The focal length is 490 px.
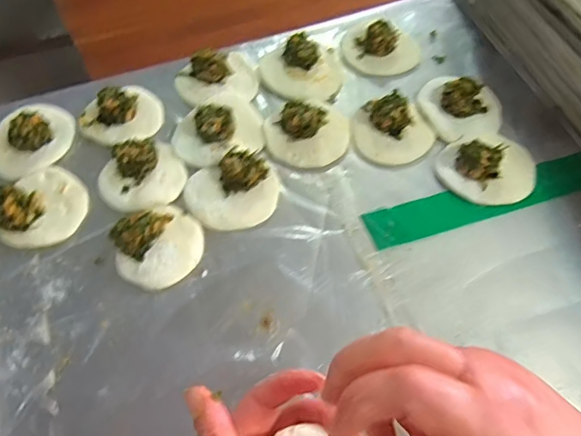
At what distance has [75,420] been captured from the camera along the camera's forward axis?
0.409m

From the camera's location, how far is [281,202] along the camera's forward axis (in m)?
0.514

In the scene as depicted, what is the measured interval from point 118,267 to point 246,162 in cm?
16.6

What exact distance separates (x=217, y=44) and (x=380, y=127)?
81.4cm

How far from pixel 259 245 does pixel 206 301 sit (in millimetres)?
76

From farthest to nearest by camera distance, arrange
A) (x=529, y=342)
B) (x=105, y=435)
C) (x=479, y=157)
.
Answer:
(x=479, y=157), (x=529, y=342), (x=105, y=435)

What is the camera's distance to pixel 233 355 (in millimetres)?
440

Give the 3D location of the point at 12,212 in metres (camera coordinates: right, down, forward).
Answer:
(-0.278, -0.006, 0.484)

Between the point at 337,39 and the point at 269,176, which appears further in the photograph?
the point at 337,39

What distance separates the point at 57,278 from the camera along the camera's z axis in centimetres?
47.6

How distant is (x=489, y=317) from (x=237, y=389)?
0.242m

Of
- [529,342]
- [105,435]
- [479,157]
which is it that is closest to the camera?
[105,435]

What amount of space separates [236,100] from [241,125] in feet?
0.130

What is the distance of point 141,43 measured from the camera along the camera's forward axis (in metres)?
1.137

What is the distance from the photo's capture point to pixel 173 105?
1.910ft

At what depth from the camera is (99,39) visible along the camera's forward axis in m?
1.074

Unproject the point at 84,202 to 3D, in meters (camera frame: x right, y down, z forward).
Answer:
(-0.218, -0.017, 0.516)

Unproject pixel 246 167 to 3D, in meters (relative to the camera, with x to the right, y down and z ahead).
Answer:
(-0.045, -0.052, 0.507)

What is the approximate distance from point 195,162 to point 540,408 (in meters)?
0.420

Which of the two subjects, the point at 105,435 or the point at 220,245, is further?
the point at 220,245

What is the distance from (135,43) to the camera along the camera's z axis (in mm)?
1129

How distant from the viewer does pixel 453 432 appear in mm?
186
